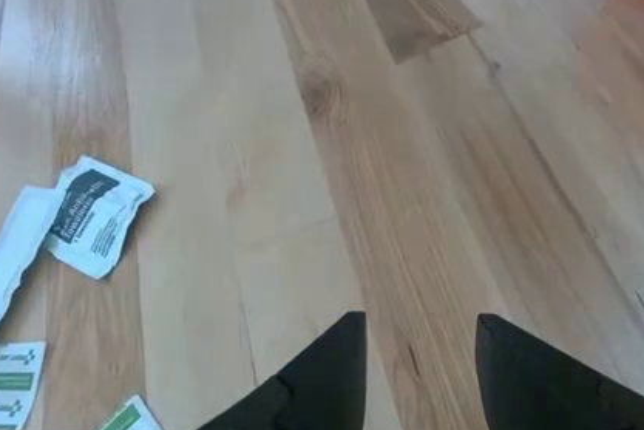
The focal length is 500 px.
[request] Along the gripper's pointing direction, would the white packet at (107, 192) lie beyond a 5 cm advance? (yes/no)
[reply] yes
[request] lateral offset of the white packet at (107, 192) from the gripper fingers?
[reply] It comes to 5.4 in left.
